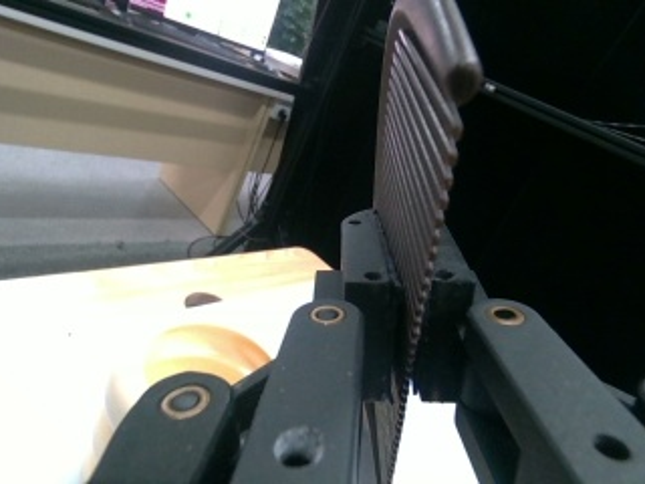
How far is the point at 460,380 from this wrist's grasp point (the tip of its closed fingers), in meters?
0.036

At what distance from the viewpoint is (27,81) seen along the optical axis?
1.245 m

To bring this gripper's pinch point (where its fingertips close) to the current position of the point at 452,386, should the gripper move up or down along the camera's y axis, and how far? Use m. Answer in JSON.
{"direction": "down", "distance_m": 0.022}

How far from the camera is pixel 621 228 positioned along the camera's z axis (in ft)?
3.240

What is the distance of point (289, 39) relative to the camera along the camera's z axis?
213.0cm

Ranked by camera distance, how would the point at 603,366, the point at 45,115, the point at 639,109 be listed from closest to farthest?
the point at 639,109 < the point at 603,366 < the point at 45,115

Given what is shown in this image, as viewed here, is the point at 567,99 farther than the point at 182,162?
No

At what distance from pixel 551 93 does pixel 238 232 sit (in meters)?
1.131

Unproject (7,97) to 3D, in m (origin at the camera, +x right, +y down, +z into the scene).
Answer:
(-0.861, -0.394, 1.234)

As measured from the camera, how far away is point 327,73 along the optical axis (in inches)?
54.12

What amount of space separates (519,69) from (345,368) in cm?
125.6

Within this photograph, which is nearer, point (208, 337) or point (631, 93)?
point (208, 337)

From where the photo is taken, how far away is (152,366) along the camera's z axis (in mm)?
238

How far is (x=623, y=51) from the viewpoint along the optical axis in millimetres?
972

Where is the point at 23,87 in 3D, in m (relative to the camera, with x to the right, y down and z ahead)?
(-0.827, -0.427, 1.246)

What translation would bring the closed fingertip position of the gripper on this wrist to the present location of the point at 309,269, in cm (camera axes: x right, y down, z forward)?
(-3.3, 3.2, 52.8)

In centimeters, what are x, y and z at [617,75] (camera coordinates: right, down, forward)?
(69.4, -39.0, 98.5)

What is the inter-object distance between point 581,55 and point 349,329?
1.231 metres

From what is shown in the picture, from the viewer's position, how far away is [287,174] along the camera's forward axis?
1510 millimetres

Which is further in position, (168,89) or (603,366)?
(168,89)

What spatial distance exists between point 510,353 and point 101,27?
3.717 ft

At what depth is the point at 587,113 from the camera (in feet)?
3.379

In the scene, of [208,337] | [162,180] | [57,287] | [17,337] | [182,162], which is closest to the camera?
[208,337]

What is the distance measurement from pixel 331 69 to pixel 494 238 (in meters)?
0.712

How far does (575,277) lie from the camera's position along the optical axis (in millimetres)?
1063

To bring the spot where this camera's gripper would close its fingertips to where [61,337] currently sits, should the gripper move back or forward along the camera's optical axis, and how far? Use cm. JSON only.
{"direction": "forward", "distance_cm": 23.9}

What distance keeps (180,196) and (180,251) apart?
0.438m
